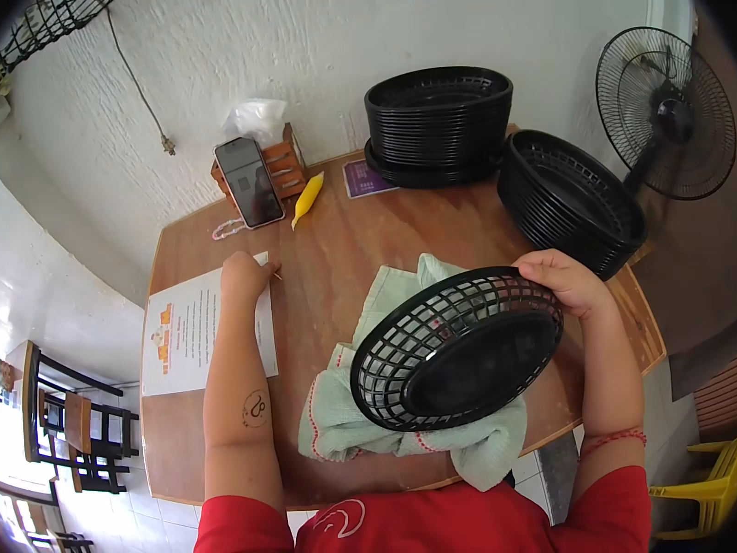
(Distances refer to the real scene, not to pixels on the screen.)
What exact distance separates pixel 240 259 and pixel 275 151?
0.197 metres

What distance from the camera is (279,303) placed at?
1.315 ft

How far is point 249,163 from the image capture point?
0.411m

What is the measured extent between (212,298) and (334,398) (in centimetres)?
28.3

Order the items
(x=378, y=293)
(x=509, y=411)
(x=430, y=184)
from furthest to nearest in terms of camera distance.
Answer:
(x=430, y=184) → (x=378, y=293) → (x=509, y=411)

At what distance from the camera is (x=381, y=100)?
393 mm

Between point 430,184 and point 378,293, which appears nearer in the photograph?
point 378,293

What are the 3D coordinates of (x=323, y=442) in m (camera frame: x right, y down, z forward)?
(-0.046, 0.172, 0.255)

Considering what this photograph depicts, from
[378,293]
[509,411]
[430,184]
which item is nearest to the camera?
[509,411]

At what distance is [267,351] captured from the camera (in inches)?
14.34

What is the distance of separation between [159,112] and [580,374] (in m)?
0.774

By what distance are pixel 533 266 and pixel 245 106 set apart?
45.1 centimetres

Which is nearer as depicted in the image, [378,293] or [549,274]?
[549,274]

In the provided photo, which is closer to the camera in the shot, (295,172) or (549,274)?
(549,274)

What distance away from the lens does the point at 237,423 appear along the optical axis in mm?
254

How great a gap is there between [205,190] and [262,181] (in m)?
0.204

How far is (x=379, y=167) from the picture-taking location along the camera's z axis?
467mm

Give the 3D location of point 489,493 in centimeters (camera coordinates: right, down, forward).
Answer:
(12.3, 21.7, 20.2)

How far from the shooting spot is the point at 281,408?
0.322 metres

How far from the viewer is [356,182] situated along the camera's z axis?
1.621 feet

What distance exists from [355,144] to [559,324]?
1.623 feet

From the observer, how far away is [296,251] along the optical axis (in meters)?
0.442

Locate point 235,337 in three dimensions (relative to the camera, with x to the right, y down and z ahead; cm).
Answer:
(-15.6, 7.1, 30.0)
